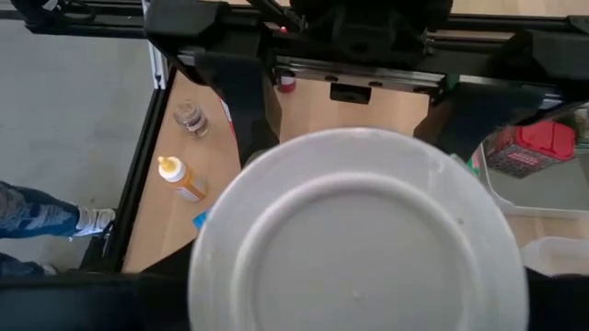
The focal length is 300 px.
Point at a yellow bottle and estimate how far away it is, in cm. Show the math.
Position in the image: (189, 184)
Edge pixels: (174, 187), (188, 167)
Size in pixels = √((188 − 174)² + (187 − 167)²) = 24 px
Actual size ≈ 2.9 cm
Distance = focal length × actual size / size in pixels = 300 × 2.9 / 24 = 36.2 cm
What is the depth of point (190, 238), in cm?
41.1
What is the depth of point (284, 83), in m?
0.475
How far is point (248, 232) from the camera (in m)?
0.060
